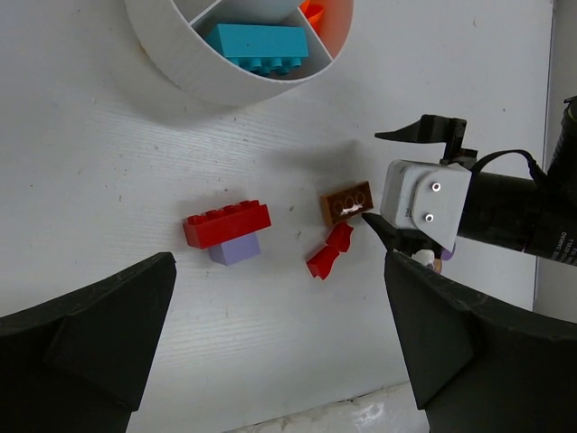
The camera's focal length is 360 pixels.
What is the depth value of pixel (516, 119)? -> It's roughly 0.604 m from the lens.
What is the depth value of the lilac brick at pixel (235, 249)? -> It's roughly 0.282 m from the lens.
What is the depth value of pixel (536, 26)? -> It's roughly 0.639 m from the lens.
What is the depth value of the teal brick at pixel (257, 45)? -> It's roughly 0.221 m from the lens.
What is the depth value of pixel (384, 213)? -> It's roughly 0.238 m from the lens.
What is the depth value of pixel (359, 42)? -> It's roughly 0.393 m from the lens.
